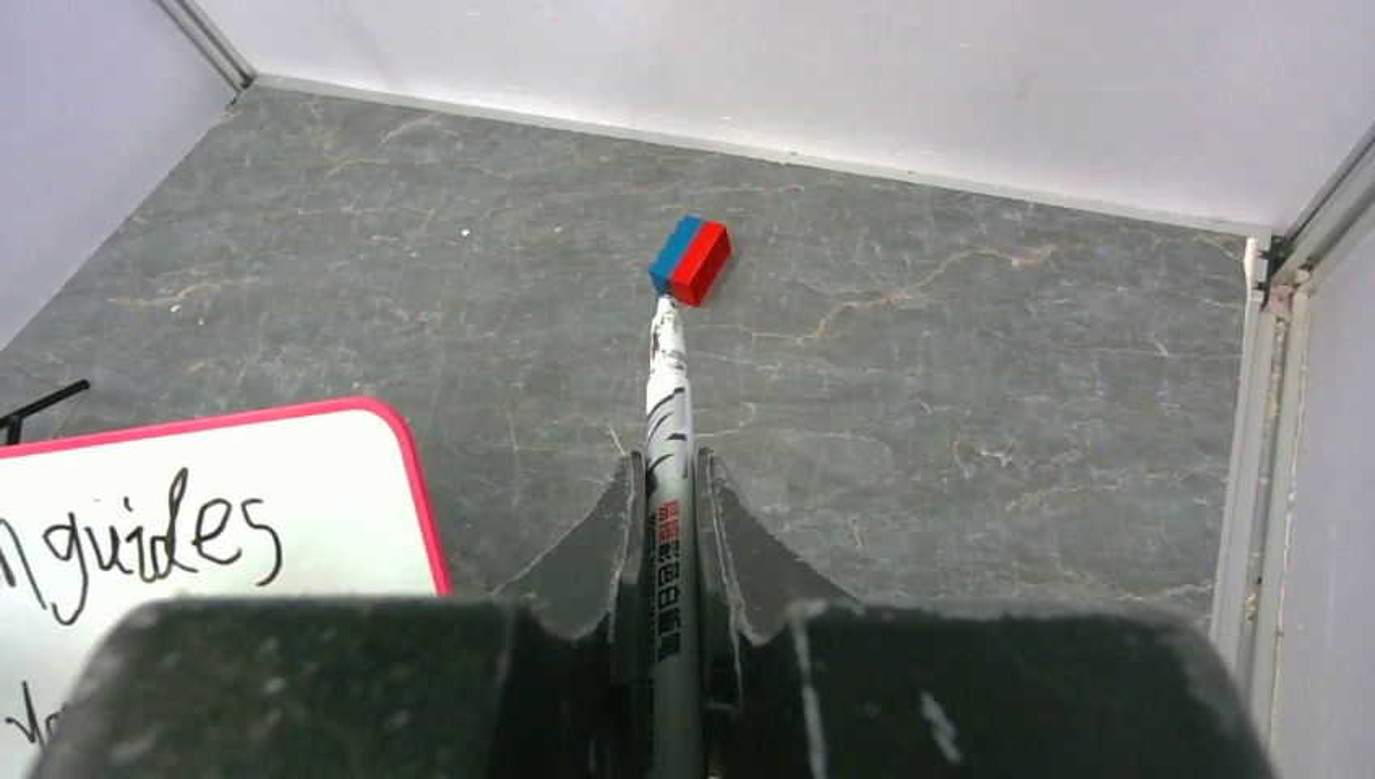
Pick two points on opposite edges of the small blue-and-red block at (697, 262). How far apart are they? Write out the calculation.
Physical size ≈ 4.9 cm
Edges: (665, 243), (716, 274)
Size in pixels = sqrt((716 - 665)^2 + (274 - 243)^2) = 60 px
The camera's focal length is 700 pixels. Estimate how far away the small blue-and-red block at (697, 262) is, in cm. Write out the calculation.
Depth = focal length * physical size / size in pixels = 700 * 4.9 / 60 = 57.2 cm
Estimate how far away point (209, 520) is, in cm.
35.9
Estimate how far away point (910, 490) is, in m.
0.467
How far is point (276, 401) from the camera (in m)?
0.628
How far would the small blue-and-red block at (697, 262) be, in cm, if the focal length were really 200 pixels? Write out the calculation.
Depth = focal length * physical size / size in pixels = 200 * 4.9 / 60 = 16.3 cm
